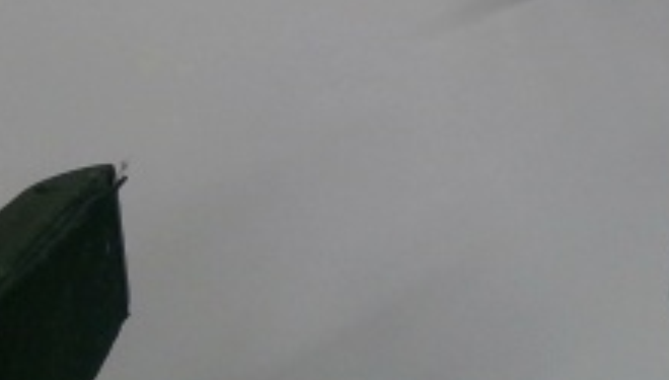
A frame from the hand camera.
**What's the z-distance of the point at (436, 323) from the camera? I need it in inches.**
Around 7.5 in.

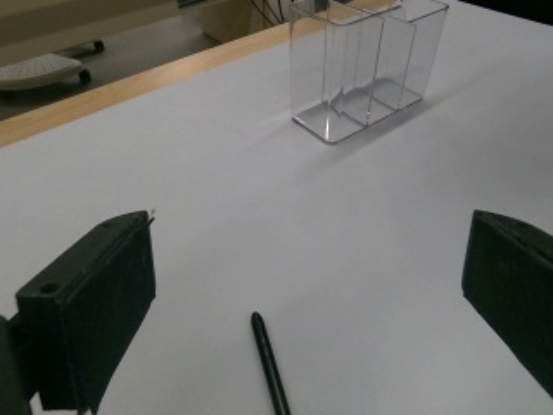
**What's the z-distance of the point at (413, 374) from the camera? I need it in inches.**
Around 7.5 in.

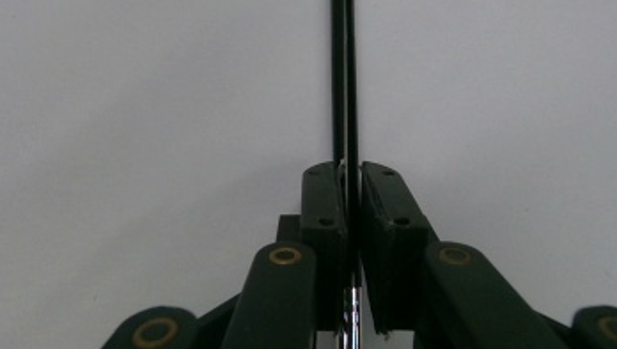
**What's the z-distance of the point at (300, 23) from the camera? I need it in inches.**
Around 4.8 in.

